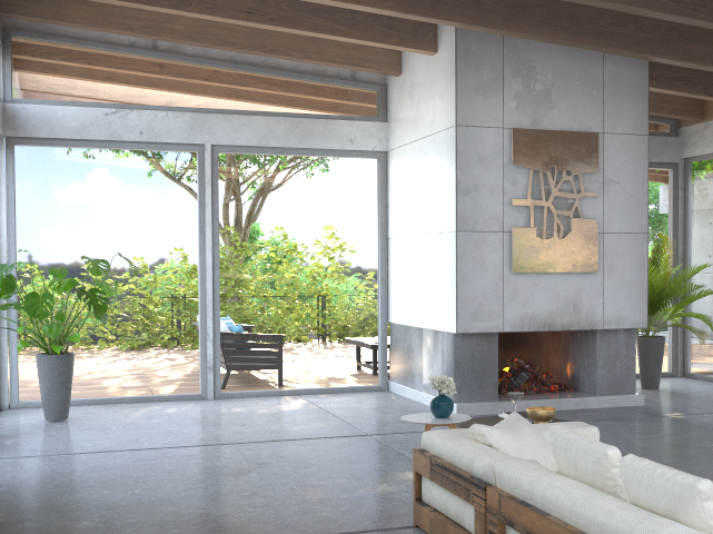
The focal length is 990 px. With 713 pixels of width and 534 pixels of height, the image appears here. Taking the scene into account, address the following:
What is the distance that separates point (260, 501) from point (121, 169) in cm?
543

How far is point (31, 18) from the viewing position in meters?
9.62

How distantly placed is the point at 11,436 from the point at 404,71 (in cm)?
527

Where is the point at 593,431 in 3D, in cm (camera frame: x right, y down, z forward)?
(128, 89, 523)

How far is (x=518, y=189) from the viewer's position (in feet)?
30.3

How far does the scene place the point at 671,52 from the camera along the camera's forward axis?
8978 mm

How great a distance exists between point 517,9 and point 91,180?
4.63 m

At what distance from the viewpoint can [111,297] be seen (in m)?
10.3

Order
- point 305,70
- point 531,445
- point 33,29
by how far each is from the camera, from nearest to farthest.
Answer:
point 531,445 < point 33,29 < point 305,70

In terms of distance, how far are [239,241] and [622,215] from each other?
13.2 ft

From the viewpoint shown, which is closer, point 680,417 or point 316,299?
point 680,417

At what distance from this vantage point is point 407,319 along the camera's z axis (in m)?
10.4

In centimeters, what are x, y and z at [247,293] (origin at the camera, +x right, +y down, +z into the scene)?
(-116, 28, 1071)

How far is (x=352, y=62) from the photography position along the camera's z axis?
10.4 m

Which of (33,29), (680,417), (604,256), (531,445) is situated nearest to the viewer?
(531,445)

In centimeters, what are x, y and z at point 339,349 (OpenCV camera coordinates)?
(-18, 92, 1098)

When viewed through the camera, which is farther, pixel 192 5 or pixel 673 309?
pixel 673 309

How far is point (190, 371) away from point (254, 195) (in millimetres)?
1984

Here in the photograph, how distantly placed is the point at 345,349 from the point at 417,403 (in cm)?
134

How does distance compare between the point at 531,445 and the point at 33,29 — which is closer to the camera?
the point at 531,445

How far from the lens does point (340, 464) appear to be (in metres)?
6.89

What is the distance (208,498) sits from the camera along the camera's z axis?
233 inches

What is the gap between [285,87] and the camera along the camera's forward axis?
10.8m
